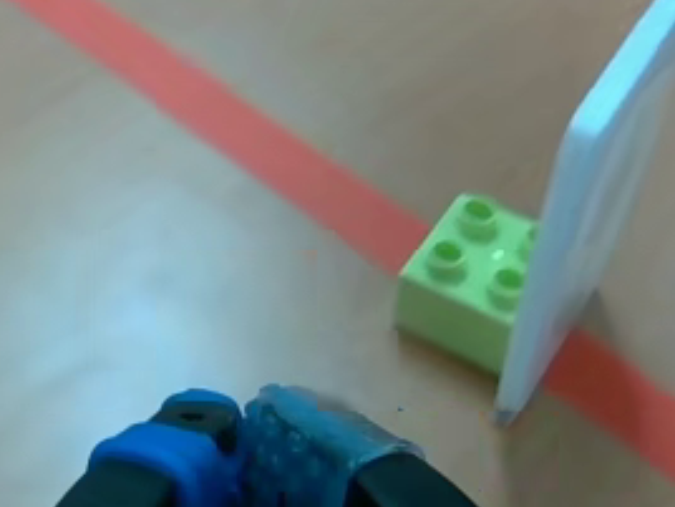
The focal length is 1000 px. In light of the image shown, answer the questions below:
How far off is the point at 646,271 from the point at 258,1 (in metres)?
0.140

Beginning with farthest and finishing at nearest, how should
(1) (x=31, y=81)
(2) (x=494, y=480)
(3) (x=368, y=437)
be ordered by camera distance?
(1) (x=31, y=81) → (2) (x=494, y=480) → (3) (x=368, y=437)

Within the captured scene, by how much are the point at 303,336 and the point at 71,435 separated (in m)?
0.061

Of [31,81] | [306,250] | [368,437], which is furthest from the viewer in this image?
[31,81]

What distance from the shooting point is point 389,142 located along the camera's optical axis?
0.936 ft

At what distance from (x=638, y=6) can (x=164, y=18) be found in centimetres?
14.3

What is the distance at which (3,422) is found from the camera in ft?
0.714

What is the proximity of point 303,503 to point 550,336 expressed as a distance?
0.134m

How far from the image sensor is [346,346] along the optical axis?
0.242m

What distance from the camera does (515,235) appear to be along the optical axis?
24.7 cm

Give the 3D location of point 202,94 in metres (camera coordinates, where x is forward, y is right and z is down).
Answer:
(0.290, -0.039, -0.045)

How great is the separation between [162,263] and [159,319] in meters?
0.017

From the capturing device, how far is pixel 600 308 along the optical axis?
25.7cm

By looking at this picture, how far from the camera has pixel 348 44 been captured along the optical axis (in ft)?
1.011

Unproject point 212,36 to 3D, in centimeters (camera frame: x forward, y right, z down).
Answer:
(30.5, -3.8, -6.4)

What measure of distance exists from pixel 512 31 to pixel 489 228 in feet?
0.317

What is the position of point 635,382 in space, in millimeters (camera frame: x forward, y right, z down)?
(245, 69, 31)

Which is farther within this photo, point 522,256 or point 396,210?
point 396,210

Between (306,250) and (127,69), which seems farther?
(127,69)

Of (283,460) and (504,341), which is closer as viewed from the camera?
(283,460)

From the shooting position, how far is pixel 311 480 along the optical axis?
103 mm

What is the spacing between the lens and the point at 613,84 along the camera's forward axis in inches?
6.86

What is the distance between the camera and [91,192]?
0.263 m
